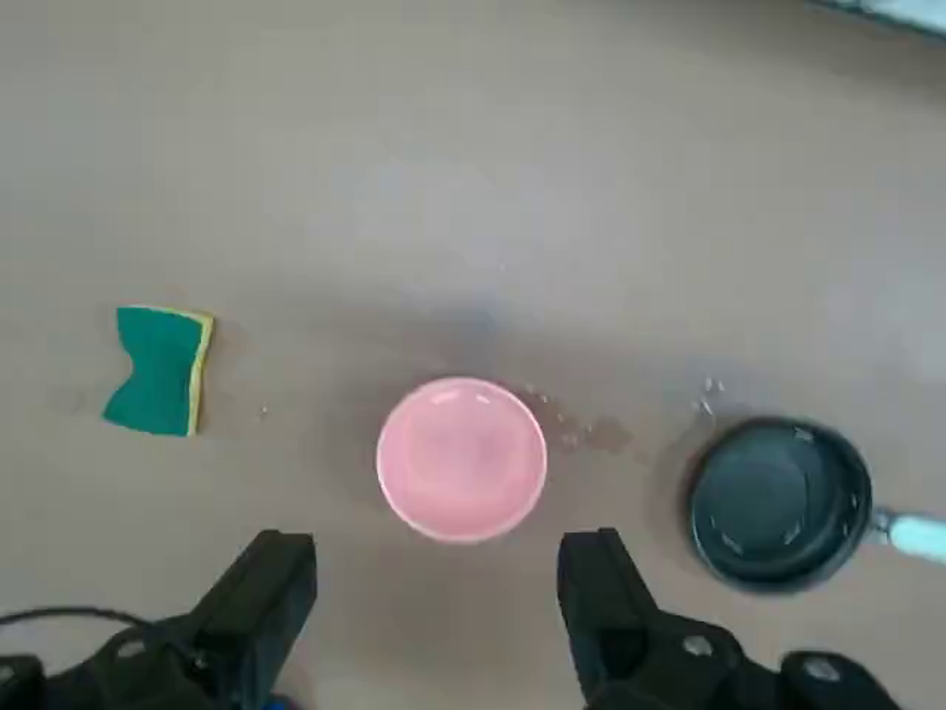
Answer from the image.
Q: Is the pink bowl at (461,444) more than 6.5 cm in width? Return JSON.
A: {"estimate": true}
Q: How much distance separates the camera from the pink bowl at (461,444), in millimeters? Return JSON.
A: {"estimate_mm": 488}
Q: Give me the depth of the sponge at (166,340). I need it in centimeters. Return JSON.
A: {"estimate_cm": 47.3}
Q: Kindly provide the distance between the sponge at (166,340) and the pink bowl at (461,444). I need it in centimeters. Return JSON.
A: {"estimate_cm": 26.1}
